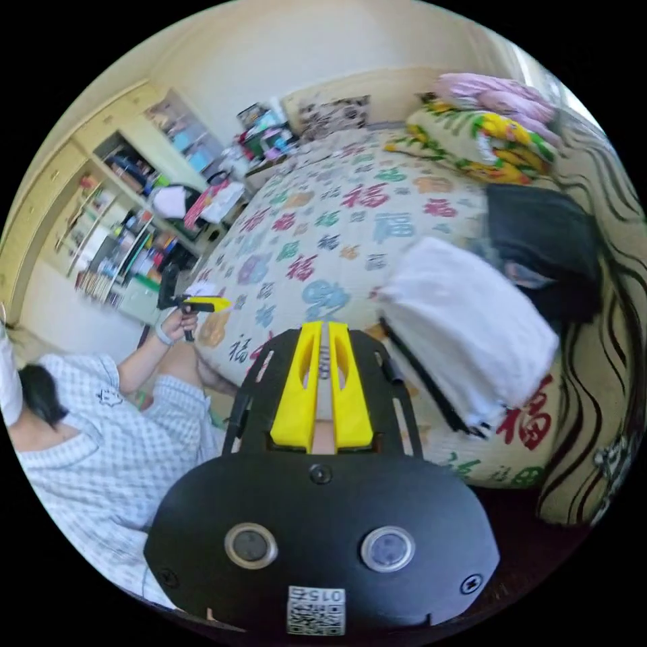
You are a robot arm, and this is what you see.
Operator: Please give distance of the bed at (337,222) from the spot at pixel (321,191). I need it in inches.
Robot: I get 13.7 inches.
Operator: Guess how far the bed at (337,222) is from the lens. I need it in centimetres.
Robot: Approximately 68.2 centimetres.
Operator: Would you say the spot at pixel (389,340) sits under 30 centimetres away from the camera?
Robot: no
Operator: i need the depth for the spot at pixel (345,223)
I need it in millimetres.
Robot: I'd estimate 665 millimetres.
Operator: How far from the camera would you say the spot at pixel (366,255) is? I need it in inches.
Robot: The spot at pixel (366,255) sits about 22.4 inches away.
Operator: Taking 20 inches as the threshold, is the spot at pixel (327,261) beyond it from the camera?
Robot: yes
